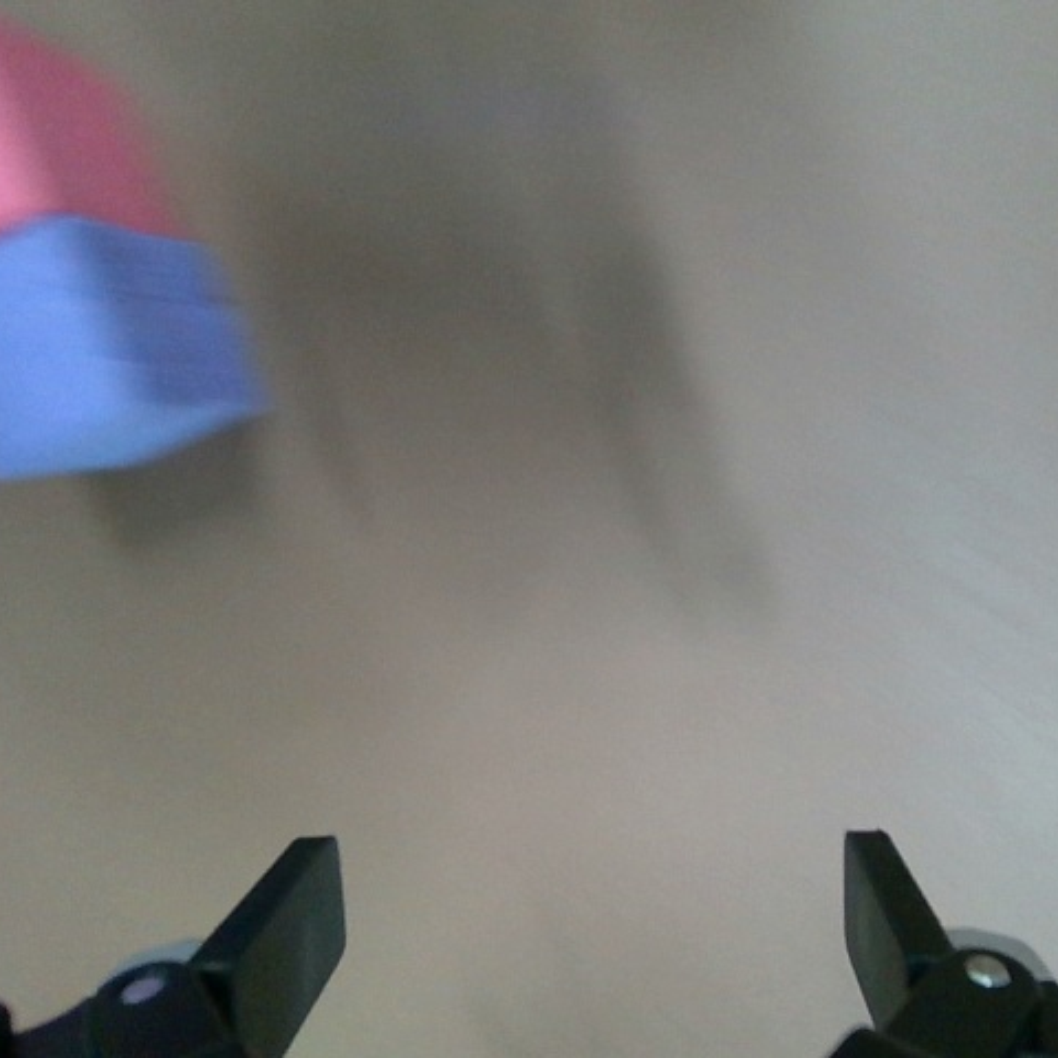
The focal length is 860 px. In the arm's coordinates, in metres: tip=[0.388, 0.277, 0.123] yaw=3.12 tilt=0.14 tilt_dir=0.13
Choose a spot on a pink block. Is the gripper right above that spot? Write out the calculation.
Pink block: pixel (40, 137)
Where the gripper would land: (666, 657)
Error right in the picture: about -0.181 m
Error up in the picture: about 0.166 m
Picture right, in the arm's axes = (cos(yaw), sin(yaw)) = (cos(3.12), sin(3.12)) = (-1.000, 0.022)
Picture up, in the arm's axes = (-sin(yaw), cos(yaw)) = (-0.022, -1.000)
Move = error right * picture right + error up * picture up = -0.181 * (-1.000, 0.022) + 0.166 * (-0.022, -1.000) = (0.177, -0.170) m
New position = tip + move = (0.388, 0.277) + (0.177, -0.170) = (0.565, 0.107) m
Length of the move = sqrt(0.177^2 + (-0.170)^2) = 0.245 m
Lined up (within 0.02 m)? 0.245 >= 0.02, so no
